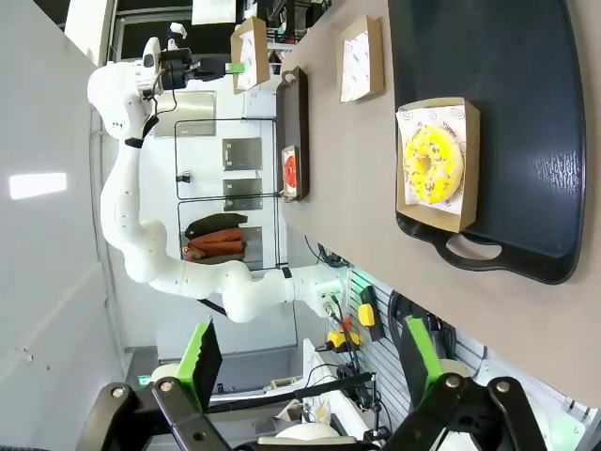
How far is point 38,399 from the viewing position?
5.735 ft

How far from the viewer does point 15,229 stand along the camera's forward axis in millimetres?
1828

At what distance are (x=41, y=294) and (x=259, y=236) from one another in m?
2.911

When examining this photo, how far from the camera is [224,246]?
13.874ft

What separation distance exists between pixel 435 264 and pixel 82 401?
3468mm

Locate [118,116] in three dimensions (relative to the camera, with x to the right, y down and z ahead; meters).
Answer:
(-0.393, -0.253, 0.630)

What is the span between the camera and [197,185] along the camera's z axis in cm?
422.5

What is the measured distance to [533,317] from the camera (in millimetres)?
281

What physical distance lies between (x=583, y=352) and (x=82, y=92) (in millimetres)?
4231

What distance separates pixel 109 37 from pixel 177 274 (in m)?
4.272

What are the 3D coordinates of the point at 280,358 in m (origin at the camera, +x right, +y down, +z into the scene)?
(-0.320, 1.864, 4.916)

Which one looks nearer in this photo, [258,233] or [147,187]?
[147,187]

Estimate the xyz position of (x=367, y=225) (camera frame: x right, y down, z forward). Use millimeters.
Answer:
(123, -16, 627)

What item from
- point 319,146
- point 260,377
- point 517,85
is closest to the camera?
point 517,85

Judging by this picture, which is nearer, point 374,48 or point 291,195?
point 374,48

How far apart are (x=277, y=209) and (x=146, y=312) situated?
2325 mm

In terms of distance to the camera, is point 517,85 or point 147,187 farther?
point 147,187

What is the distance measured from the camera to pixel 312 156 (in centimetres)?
90.1

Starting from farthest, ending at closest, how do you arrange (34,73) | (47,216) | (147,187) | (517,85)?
(147,187)
(47,216)
(34,73)
(517,85)

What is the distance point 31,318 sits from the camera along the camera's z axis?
6.357ft

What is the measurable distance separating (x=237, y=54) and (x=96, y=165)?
377.3cm

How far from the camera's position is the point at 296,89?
98.7 cm

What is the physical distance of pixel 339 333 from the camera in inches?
41.05
